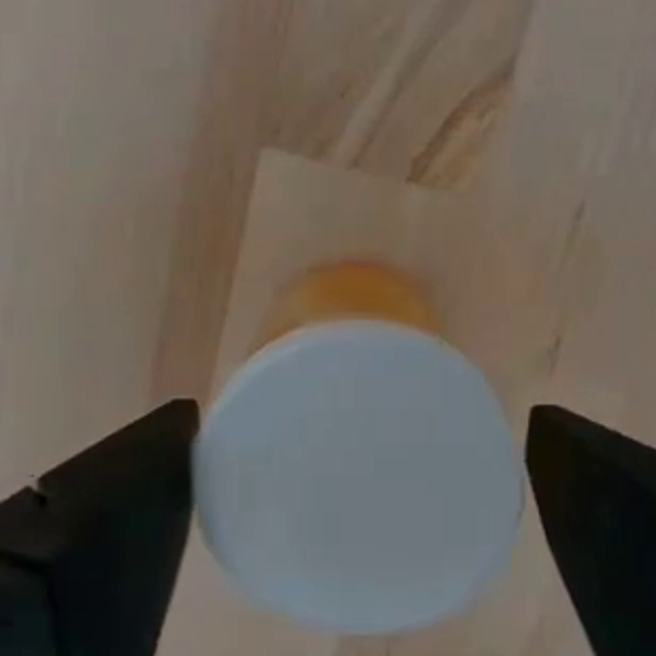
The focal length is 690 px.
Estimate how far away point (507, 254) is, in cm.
15.2
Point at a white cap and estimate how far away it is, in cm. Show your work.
Location: (361, 473)
Edge pixels: (194, 477), (522, 477)
Span in pixels = 522 − 194 = 328 px
Actual span ≈ 4.4 cm
Depth = focal length × actual span ÷ span in pixels = 690 × 4.4 ÷ 328 = 9.3 cm
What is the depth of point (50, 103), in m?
0.147
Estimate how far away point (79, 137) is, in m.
0.149
